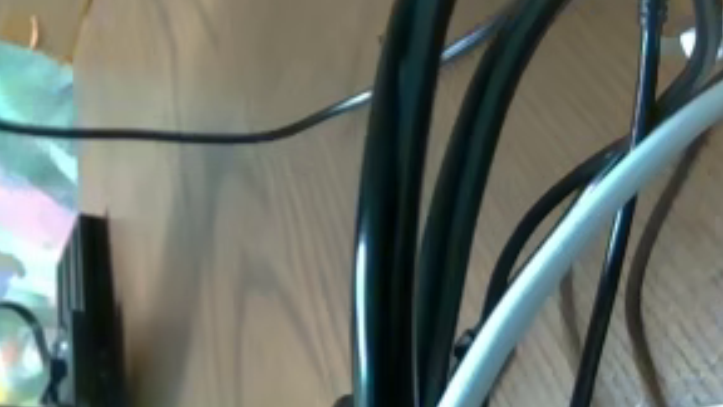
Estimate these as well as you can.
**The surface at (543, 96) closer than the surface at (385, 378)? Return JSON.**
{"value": false}

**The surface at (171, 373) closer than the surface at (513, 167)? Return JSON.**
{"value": false}

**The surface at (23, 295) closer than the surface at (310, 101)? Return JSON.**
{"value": false}

